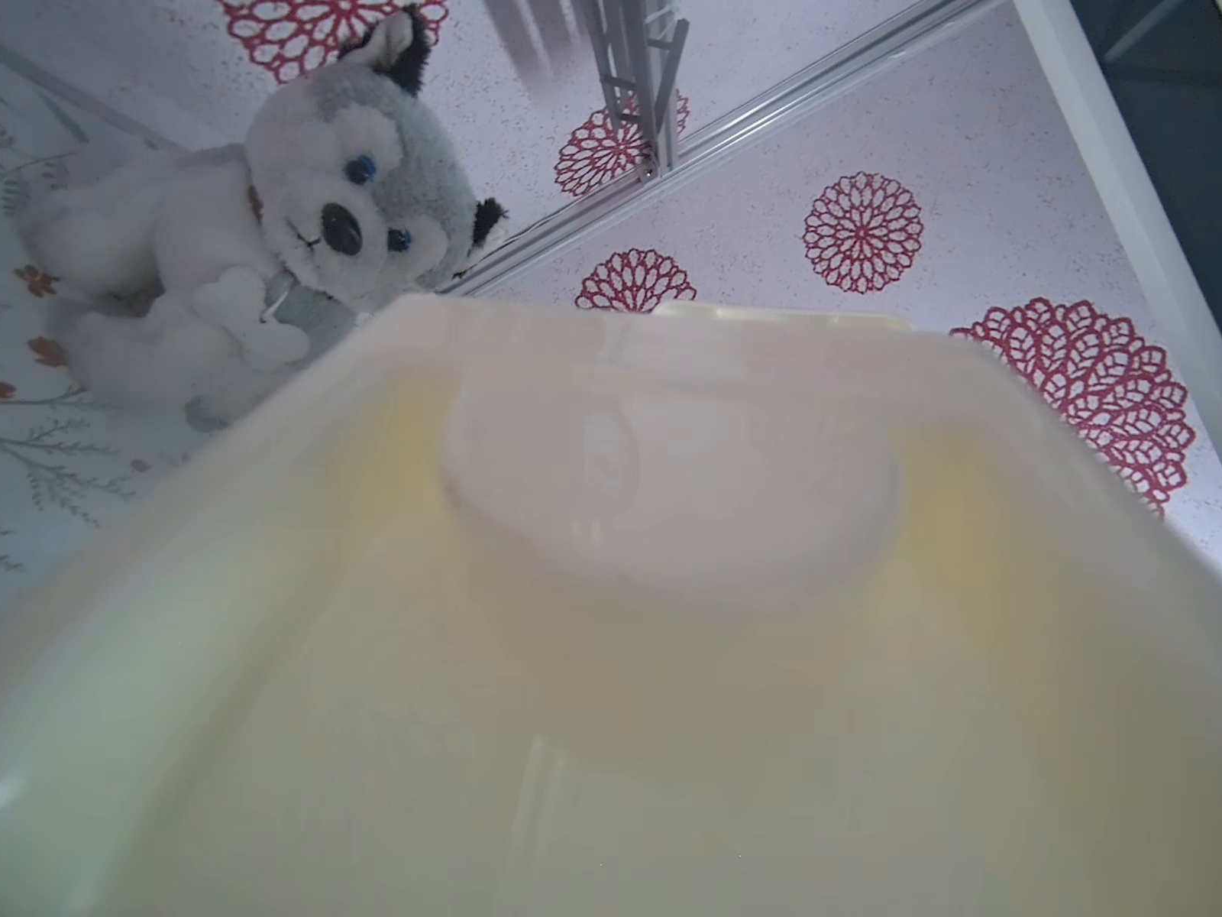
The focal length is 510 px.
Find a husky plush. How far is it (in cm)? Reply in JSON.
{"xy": [289, 231], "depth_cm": 25.5}
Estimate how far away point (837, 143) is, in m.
0.788
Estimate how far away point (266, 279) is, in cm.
27.4
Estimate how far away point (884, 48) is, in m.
0.739
